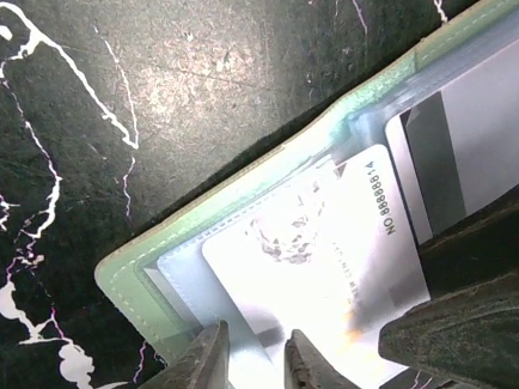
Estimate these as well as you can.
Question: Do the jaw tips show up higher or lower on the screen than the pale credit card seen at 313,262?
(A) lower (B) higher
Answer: (A) lower

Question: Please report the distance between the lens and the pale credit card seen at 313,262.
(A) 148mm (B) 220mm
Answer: (A) 148mm

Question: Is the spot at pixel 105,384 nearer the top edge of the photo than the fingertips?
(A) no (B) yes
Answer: (A) no

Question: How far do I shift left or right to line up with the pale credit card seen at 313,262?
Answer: 17mm right

